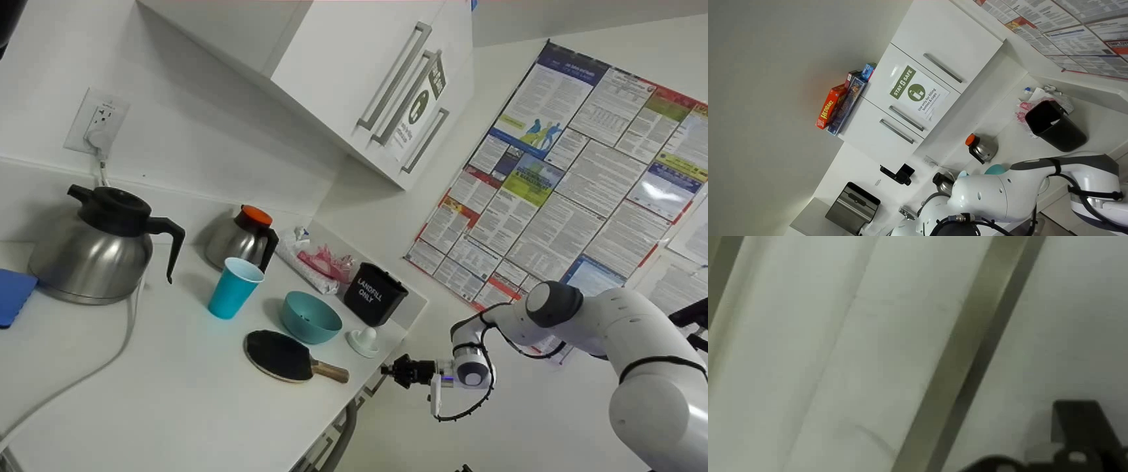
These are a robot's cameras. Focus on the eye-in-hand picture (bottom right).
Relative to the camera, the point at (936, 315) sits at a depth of 194 millimetres.
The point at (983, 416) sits 187 millimetres from the camera.
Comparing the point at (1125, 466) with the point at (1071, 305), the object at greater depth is the point at (1071, 305).
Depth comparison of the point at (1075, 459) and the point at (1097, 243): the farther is the point at (1097, 243).
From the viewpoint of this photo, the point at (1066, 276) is 174 millimetres away.
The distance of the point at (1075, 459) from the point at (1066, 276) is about 76 millimetres.
